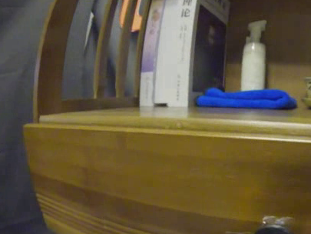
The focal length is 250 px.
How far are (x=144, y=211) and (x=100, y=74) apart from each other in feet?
0.842

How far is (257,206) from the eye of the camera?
126mm

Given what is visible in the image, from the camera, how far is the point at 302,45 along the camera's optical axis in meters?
0.407

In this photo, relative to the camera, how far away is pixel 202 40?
0.396 metres

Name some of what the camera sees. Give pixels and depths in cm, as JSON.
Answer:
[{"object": "white pump bottle", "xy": [254, 57], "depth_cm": 41.5}, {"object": "countertop stand upright books", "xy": [183, 40], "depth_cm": 37.5}, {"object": "folded blue cloth", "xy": [248, 98], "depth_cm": 33.4}]

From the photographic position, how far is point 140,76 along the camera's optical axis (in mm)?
438

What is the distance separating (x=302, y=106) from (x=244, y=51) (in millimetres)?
166

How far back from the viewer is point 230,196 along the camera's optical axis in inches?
5.31

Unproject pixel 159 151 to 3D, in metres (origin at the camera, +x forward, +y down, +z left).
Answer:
(0.161, 0.025, -0.002)

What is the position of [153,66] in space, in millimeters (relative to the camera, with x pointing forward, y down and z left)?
(411, -95, 8)

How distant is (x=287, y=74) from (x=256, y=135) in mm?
371

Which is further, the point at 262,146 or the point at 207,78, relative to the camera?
the point at 207,78

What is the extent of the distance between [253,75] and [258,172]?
1.094 feet

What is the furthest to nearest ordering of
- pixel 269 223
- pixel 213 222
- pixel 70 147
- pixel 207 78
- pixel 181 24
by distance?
pixel 207 78 > pixel 181 24 > pixel 70 147 > pixel 213 222 > pixel 269 223

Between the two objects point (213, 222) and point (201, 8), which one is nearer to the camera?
point (213, 222)

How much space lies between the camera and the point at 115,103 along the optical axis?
0.393 metres

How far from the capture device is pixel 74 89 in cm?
118.4

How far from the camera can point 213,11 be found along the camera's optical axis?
0.416 metres
